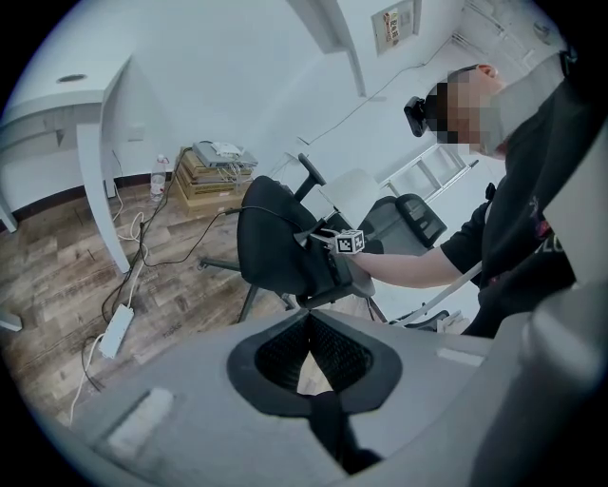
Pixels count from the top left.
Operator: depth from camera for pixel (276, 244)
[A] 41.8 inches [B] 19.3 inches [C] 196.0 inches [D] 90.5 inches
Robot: B
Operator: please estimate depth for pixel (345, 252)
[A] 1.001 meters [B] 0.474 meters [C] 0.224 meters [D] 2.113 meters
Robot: B
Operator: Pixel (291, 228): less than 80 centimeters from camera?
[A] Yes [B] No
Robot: A
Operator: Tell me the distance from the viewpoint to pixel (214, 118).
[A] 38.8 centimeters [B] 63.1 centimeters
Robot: B
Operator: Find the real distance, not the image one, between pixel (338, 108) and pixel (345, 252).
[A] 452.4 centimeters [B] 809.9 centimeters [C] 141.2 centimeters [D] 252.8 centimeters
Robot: C
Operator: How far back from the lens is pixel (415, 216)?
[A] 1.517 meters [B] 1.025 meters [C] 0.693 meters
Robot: C
